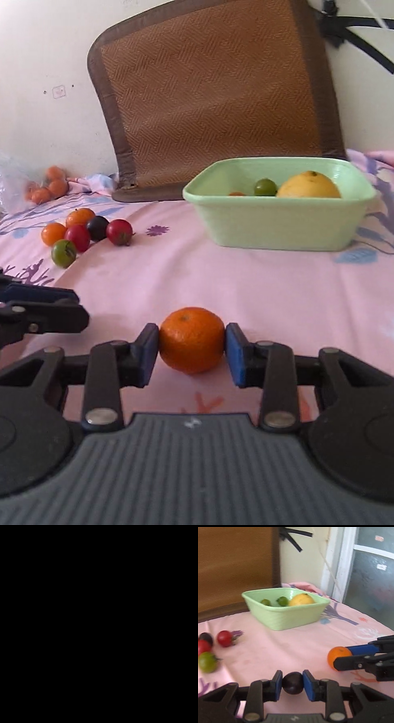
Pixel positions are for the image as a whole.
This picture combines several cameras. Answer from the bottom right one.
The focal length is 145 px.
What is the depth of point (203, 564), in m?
0.296
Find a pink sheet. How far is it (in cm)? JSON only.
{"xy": [260, 646], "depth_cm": 23.3}
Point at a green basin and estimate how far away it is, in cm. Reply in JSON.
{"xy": [289, 621], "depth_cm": 28.1}
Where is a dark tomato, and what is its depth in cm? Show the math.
Pixel: (292, 682)
Edges: (292, 671), (292, 694)
Size in the image = 694 - 671 = 23 px
Physical size ≈ 2.3 cm
Distance from the camera = focal length * physical size / size in the image = 145 * 2.3 / 23 = 14.5 cm
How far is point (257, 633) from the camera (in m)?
0.269
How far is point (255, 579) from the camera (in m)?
0.422
